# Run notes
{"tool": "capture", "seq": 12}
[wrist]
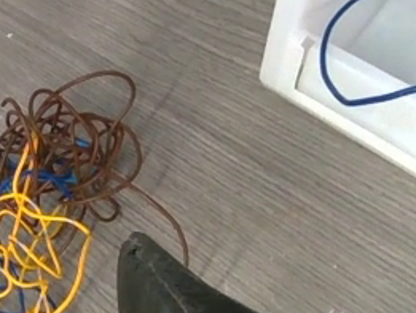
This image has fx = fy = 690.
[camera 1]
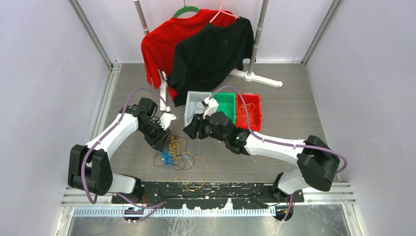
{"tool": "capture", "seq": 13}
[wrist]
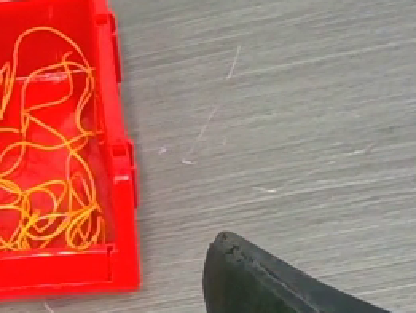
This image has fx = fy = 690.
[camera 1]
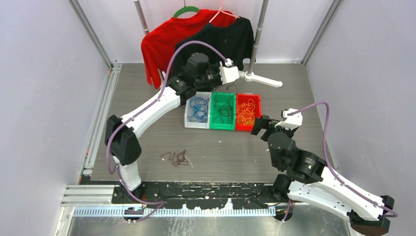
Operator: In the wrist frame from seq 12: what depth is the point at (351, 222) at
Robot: I'd estimate 282 millimetres.
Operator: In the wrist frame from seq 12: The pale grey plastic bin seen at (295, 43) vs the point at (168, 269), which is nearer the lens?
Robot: The point at (168, 269) sits closer.
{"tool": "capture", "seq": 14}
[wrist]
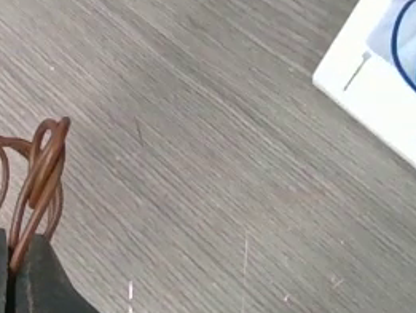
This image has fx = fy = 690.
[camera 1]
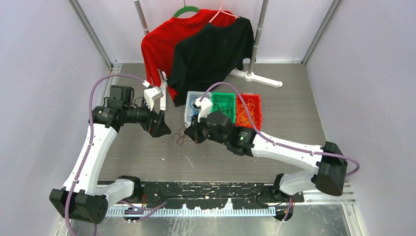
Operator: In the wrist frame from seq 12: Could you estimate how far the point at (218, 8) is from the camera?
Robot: The point at (218, 8) sits about 321 millimetres away.
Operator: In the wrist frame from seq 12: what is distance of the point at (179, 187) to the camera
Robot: The depth is 306 millimetres.
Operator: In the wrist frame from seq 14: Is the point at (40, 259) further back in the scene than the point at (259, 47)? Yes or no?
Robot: No.
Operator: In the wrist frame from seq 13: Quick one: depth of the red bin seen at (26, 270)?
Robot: Somewhere near 358 millimetres.
